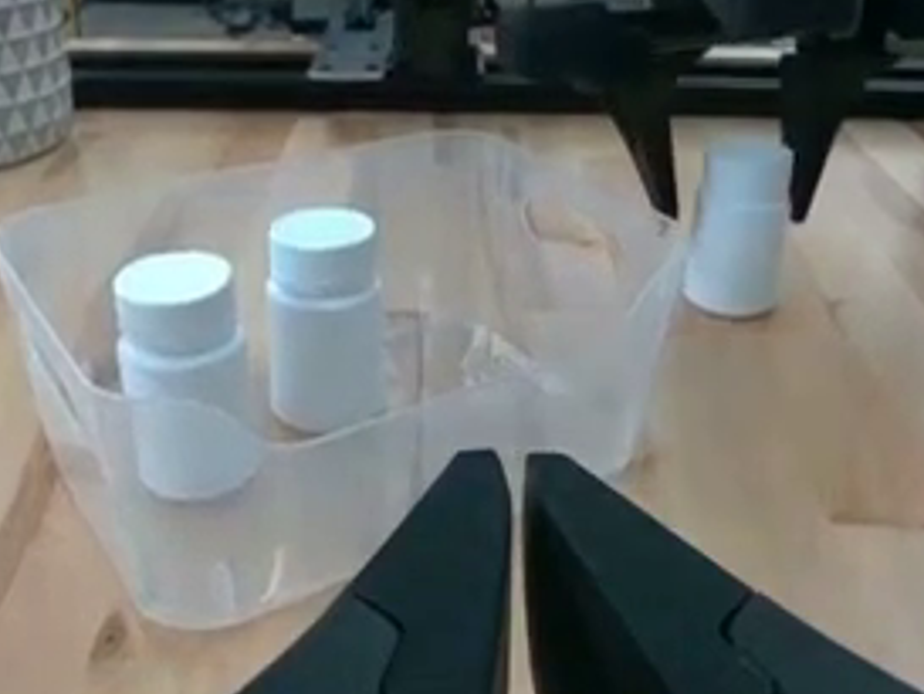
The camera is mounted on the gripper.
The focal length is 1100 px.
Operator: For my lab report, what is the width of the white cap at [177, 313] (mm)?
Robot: 33 mm
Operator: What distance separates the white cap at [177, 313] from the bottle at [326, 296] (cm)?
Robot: 6.3 cm
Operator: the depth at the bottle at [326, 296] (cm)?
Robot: 36.5 cm
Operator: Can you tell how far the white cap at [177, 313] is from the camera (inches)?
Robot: 12.4 in
